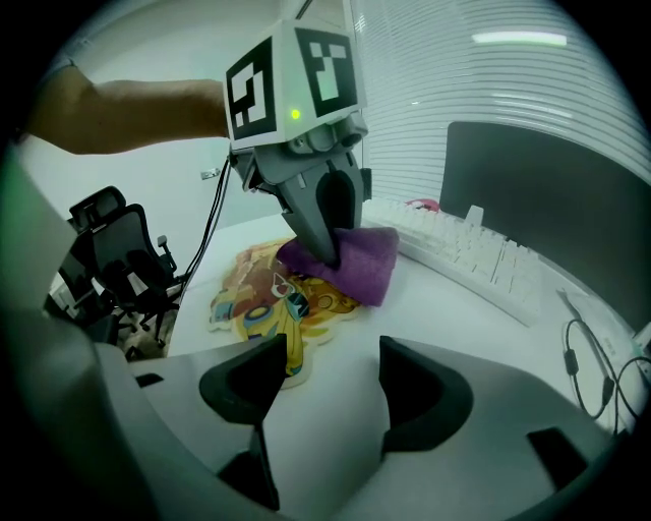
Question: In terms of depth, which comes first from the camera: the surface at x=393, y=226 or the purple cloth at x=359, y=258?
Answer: The purple cloth at x=359, y=258 is nearer.

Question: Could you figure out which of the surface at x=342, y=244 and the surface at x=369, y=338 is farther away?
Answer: I'd go with the surface at x=342, y=244.

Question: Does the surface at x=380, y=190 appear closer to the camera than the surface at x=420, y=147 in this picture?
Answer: no

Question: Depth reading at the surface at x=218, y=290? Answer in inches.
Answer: Roughly 6.7 inches.

